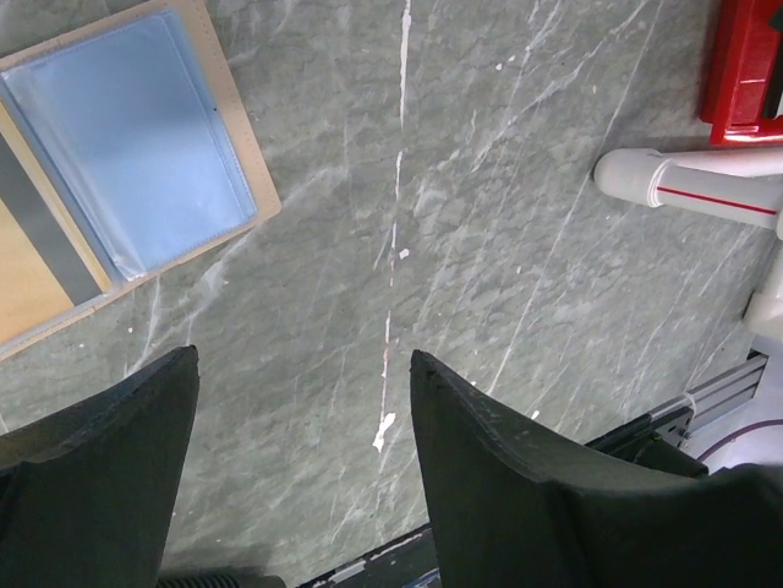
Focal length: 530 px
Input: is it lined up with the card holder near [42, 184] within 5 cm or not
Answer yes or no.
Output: no
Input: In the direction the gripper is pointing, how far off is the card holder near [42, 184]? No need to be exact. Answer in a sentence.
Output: Measured along the approach axis, the fingertips are short of the card holder near [42, 184] by 9 cm.
